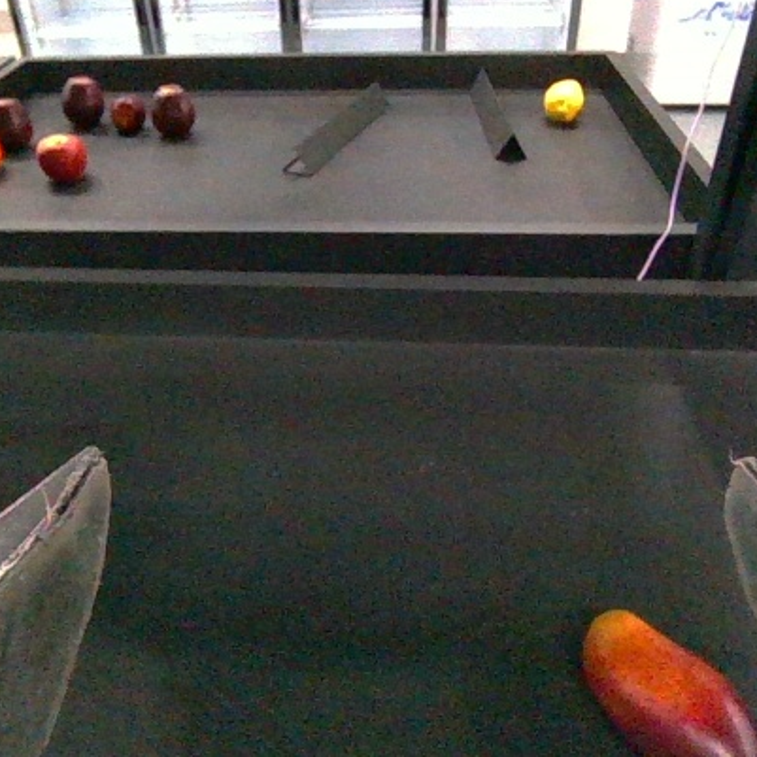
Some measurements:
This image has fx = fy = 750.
From which side should air be blown at the lemon to move it away from the photo's middle, left or right?
=> left
Stretching a string straight from the camera to each, which of the apple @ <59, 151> or the elongated orange-red fruit @ <671, 705> needs more string?
=> the apple
If a robot sorting these two by position mixed up its rule and ordered them left-to-right instead of right-to-left, which comes first, the apple or the elongated orange-red fruit @ <671, 705>?
=> the apple
After releasing the apple, which way in the camera image should the wrist move to get to the lemon, left or right?
=> right
If the picture loses rows of pixels from its bottom, does the apple outlast the elongated orange-red fruit @ <671, 705>?
=> yes
If you swept your eyes up from the bottom edge of the picture, which of the elongated orange-red fruit @ <671, 705> or the lemon would you come to first?
=> the elongated orange-red fruit
